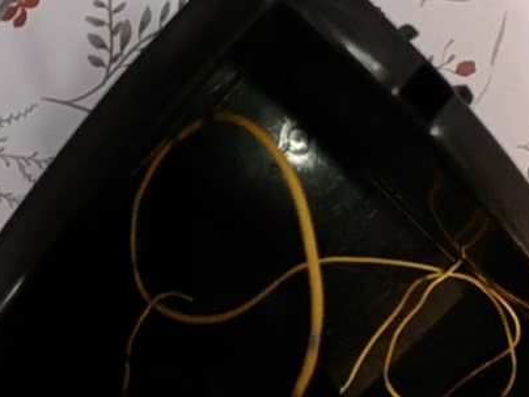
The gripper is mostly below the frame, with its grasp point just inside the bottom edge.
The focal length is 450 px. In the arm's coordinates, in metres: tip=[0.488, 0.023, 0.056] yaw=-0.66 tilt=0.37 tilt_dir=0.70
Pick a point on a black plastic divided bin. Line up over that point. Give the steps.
Black plastic divided bin: pixel (25, 304)
Where the gripper would land: (251, 306)
Gap right in the picture ≈ -0.043 m
Gap up in the picture ≈ 0.029 m
Picture right, in the arm's axes = (cos(yaw), sin(yaw)) = (cos(-0.66), sin(-0.66)) = (0.790, -0.613)
Picture up, in the arm's axes = (-sin(yaw), cos(yaw)) = (0.613, 0.790)
Move = gap right × picture right + gap up × picture up = -0.043 × (0.790, -0.613) + 0.029 × (0.613, 0.790) = (-0.016, 0.049) m
New position = tip + move = (0.488, 0.023) + (-0.016, 0.049) = (0.472, 0.072) m
Length of the move = √((-0.016)² + 0.049²) = 0.052 m
Lined up already (within 0.02 m)? 0.052 ≥ 0.02, so no
